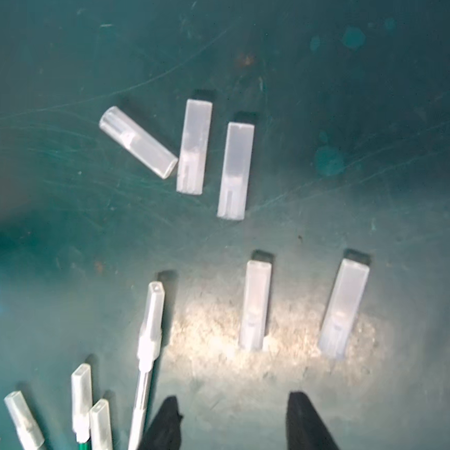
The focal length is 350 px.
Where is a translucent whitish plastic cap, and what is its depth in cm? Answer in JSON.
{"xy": [82, 373], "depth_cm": 21.9}
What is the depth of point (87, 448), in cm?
23.6
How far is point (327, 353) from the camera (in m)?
0.17
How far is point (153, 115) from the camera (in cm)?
17.3
